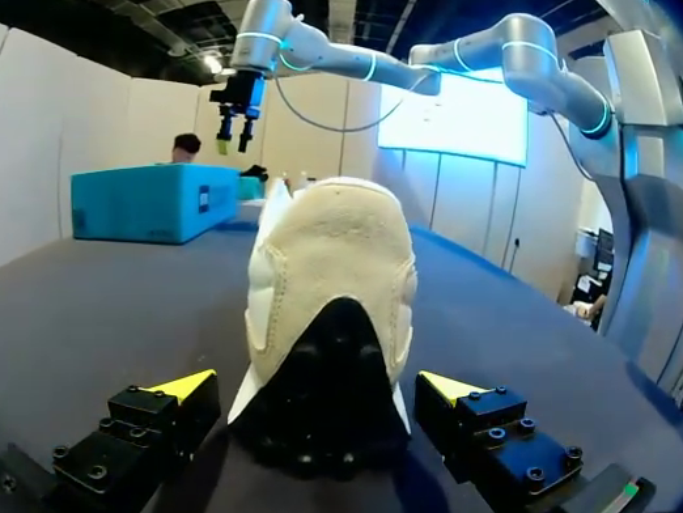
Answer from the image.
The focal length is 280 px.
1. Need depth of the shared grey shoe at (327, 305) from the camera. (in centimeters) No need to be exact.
Approx. 9 centimeters.
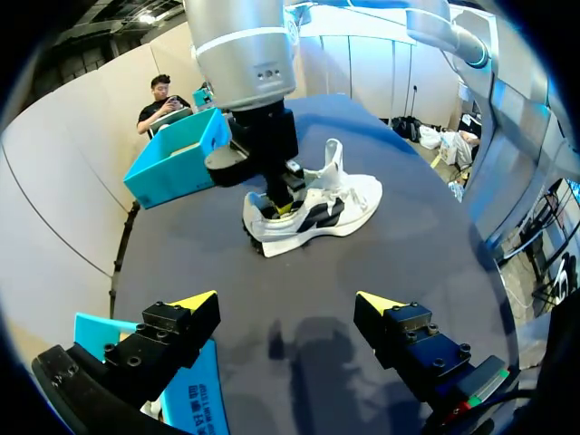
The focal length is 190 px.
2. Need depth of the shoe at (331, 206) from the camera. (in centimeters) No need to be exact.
Approx. 33 centimeters.
